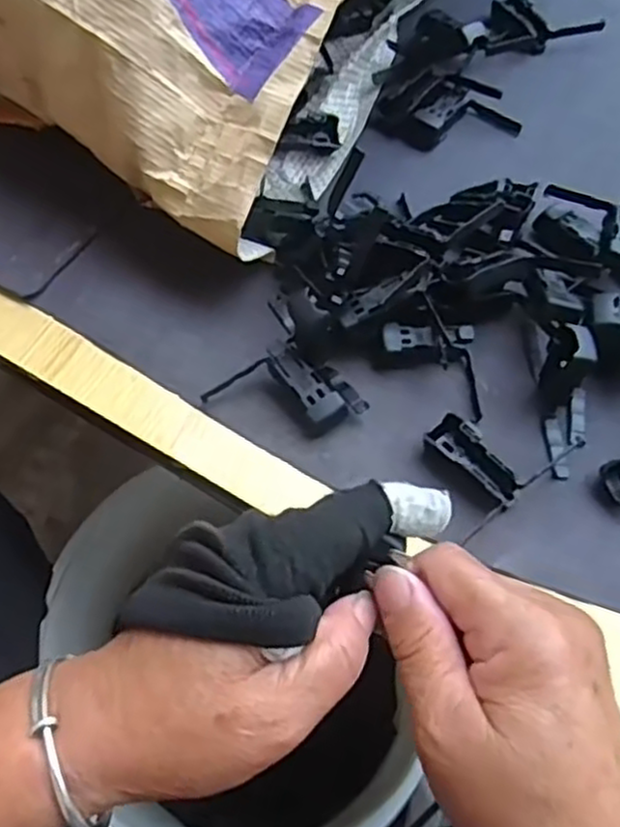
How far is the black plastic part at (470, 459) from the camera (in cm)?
33.7
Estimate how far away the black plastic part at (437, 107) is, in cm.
44.5
